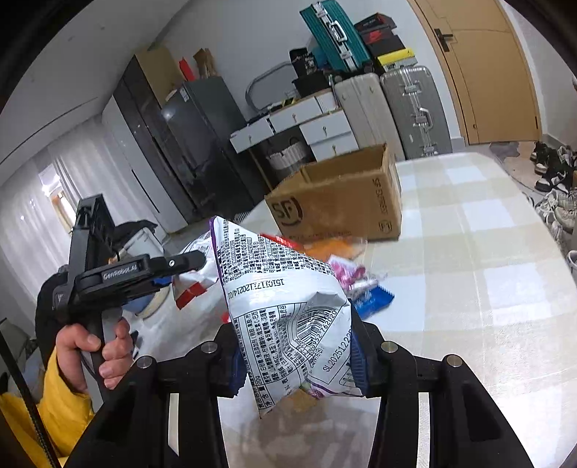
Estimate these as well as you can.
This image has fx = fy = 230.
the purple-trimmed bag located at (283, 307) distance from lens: 8.4 cm
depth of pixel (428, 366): 6.2 cm
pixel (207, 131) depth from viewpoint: 225.0 cm
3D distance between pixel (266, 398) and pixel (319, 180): 47.8 cm
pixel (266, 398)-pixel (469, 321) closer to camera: Pixel (266, 398)
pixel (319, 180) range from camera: 50.7 cm
